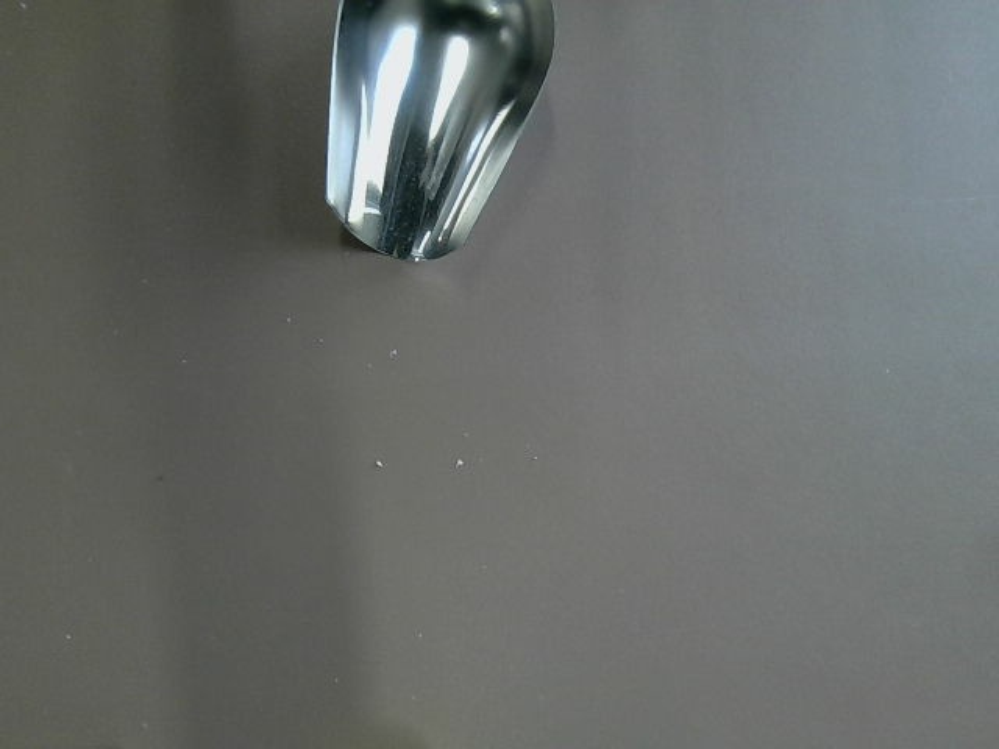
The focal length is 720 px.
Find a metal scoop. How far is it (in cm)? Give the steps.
Pixel: (439, 117)
Edges: (328, 127), (522, 132)
Apparent span = sqrt((522 - 328)**2 + (132 - 127)**2) = 194 px
Actual span ~ 8.9 cm
Distance = focal length * actual span / apparent span = 720 * 8.9 / 194 = 33.0 cm
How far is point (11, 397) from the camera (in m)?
0.349
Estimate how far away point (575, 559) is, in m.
0.361
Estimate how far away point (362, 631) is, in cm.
35.6
